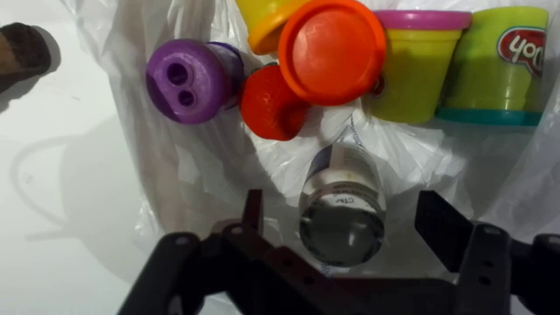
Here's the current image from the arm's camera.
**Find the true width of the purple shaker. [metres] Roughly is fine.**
A gripper closing on the purple shaker needs an opening of about 0.05 meters.

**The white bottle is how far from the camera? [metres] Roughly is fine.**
The white bottle appears at a camera distance of 0.15 meters.

